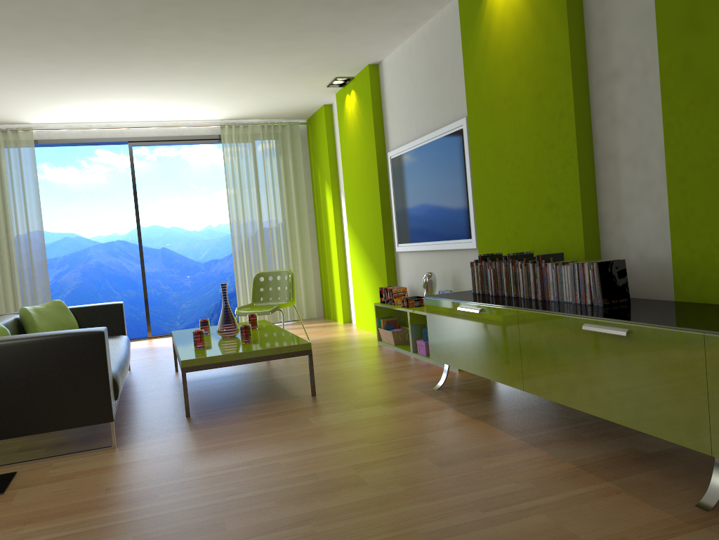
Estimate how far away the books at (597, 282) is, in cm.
284.9
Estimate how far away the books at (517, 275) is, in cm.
348.7
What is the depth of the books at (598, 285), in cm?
281.2
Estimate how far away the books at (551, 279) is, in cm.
315.7
